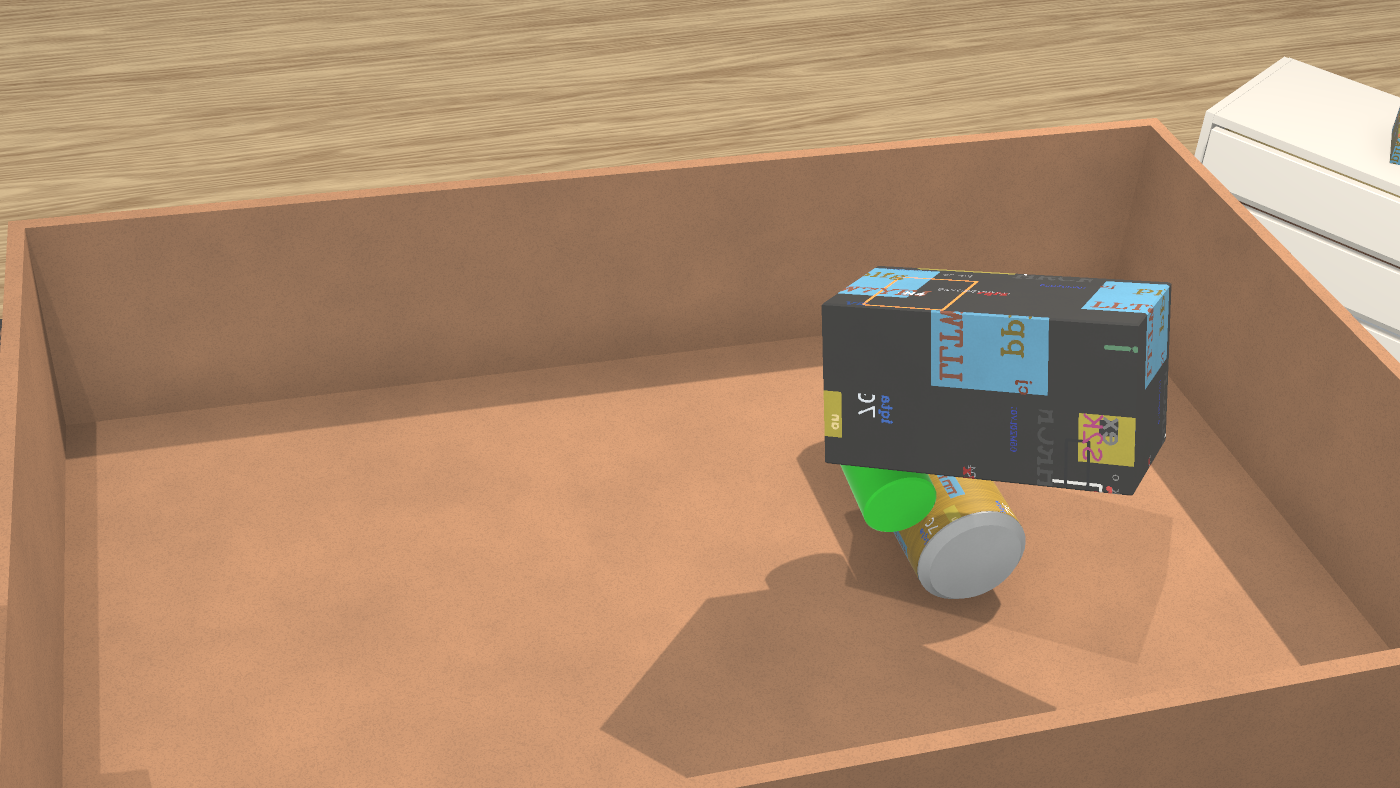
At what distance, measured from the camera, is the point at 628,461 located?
0.88 meters

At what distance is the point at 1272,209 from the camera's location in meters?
2.15

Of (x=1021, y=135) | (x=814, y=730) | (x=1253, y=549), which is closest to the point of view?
(x=814, y=730)

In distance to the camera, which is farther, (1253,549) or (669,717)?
(1253,549)

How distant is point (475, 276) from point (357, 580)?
6.99 inches

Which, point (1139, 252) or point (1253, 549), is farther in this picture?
point (1139, 252)

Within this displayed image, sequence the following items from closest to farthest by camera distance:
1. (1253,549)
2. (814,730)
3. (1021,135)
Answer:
(814,730)
(1253,549)
(1021,135)

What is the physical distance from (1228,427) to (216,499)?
51.9cm

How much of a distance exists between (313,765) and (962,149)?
465 millimetres

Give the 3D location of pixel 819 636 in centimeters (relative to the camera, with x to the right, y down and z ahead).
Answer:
(5.4, 11.0, 78.8)

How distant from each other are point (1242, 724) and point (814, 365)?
380mm

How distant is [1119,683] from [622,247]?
1.095ft

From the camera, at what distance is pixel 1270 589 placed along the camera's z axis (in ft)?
2.73

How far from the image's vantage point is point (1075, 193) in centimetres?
96.7

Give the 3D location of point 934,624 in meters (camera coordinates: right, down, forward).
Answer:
(0.108, 0.106, 0.799)

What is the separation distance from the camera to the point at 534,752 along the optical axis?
72.5 cm

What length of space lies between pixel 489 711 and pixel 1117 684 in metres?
0.28

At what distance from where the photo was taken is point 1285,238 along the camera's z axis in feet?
7.07

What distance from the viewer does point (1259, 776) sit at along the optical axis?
649 millimetres

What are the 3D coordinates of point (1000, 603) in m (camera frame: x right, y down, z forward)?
(0.141, 0.098, 0.812)

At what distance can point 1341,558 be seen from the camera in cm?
83.1

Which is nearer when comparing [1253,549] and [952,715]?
[952,715]

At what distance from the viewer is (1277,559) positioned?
849 millimetres
